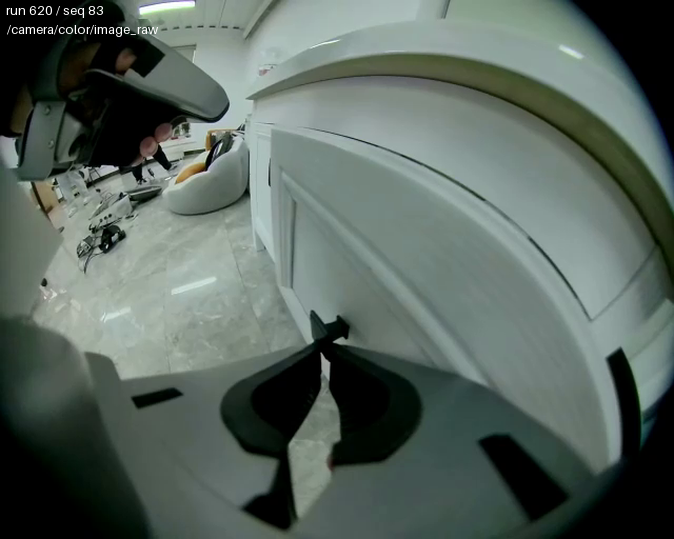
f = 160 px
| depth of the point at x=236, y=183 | 111.4 centimeters |
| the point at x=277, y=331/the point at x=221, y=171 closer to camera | the point at x=277, y=331 |
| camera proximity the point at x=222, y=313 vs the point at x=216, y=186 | the point at x=222, y=313 |
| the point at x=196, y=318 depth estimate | 57.1 centimeters |
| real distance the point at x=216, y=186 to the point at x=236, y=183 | 17.5 centimeters |
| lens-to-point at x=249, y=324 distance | 61.7 centimeters |
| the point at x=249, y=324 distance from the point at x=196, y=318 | 25.5 centimeters |
